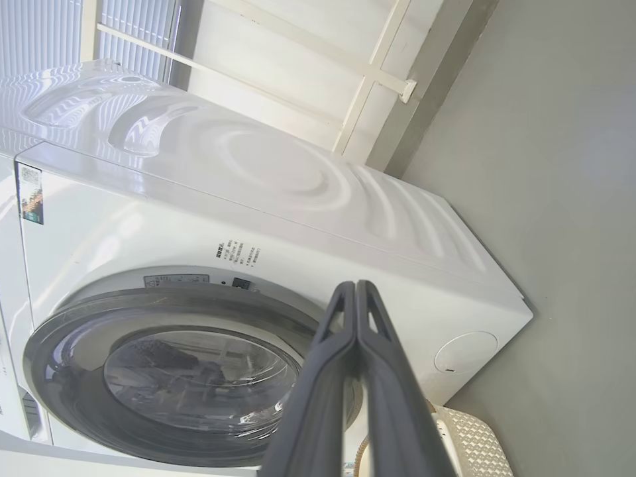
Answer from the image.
**Looking at this photo, what's the depth of the surface at 436,285?**
Approx. 422 mm

**the depth at the surface at 183,452?**
Approx. 567 mm

**Which is at less depth: the surface at 211,222 or the surface at 148,421?**
The surface at 211,222

